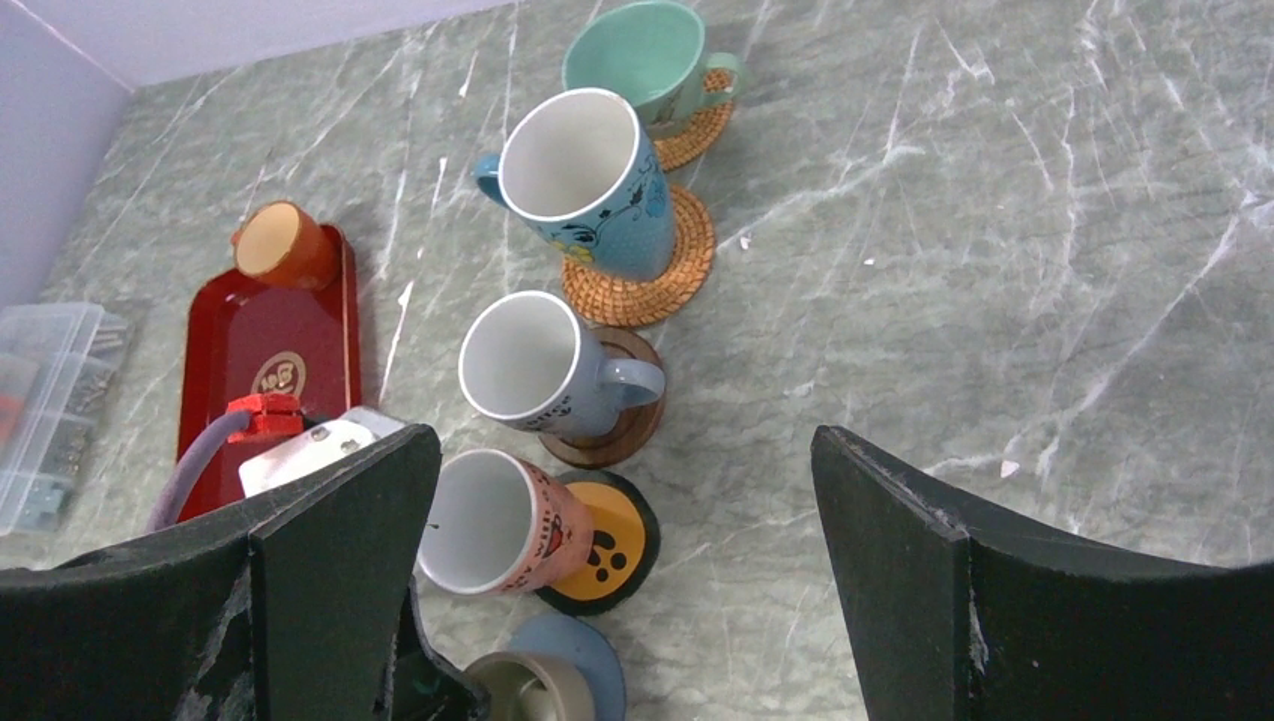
Operator: Depth to the teal cup located at (x=639, y=56), please. [centimetres] Leave out the unit.
Robot: 43.5
Operator: gripper aperture needed for the orange-brown cup located at (x=284, y=248) in centimetres? Leave out the unit.
Robot: 7.3
Operator: How far away does the dark brown coaster located at (x=598, y=451) sit from the point where this was shot in centimetres? Leave out the unit.
Robot: 38.9
Operator: Judging from the image, how far is the red tray located at (x=272, y=337) from the teal cup located at (x=639, y=56) in centimetres? Leave out the unit.
Robot: 36.7
